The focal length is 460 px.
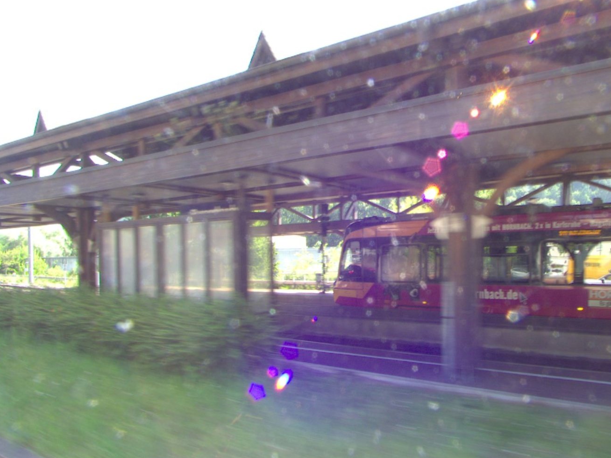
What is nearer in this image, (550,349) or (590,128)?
(590,128)

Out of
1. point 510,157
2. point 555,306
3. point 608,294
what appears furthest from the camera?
point 555,306

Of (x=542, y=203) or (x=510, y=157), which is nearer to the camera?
(x=510, y=157)

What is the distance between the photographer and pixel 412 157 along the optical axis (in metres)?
6.27

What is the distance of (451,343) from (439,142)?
24.9ft

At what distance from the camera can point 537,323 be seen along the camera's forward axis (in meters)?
11.0

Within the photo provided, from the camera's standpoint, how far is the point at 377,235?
1603 centimetres

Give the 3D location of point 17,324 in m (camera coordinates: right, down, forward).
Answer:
(-4.83, 1.57, 8.28)

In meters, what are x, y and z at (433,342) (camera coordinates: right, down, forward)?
(3.38, 2.89, 11.68)

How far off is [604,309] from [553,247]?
11.0ft

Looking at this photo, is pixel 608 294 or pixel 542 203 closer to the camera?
pixel 608 294

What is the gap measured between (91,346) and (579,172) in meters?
7.84

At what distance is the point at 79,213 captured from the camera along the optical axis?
12401mm

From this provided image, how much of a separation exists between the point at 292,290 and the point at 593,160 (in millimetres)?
18415

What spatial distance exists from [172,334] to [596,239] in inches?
446

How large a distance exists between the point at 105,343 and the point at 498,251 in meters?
12.8

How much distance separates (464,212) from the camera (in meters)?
6.37

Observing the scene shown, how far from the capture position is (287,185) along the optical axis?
8.88m

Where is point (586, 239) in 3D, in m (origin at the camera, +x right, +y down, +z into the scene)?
(7.79, 0.25, 11.97)

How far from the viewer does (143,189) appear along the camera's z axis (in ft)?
30.6

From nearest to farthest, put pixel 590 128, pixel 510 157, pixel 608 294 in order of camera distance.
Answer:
1. pixel 590 128
2. pixel 510 157
3. pixel 608 294

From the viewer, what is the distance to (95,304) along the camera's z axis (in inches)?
299

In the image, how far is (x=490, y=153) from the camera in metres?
5.95
